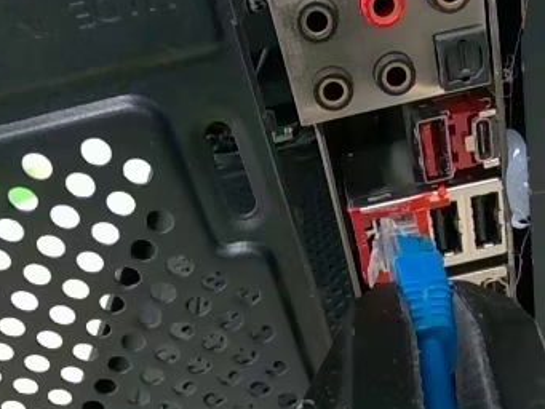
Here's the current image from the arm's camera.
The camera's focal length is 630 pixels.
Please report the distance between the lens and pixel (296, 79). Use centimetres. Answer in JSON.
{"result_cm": 10.9}
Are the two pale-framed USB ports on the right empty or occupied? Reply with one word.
Empty
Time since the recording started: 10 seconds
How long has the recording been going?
10 seconds
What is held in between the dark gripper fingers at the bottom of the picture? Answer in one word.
Cable
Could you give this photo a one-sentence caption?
A robot gripper holds a blue network cable up to the ports on the back of a black computer.
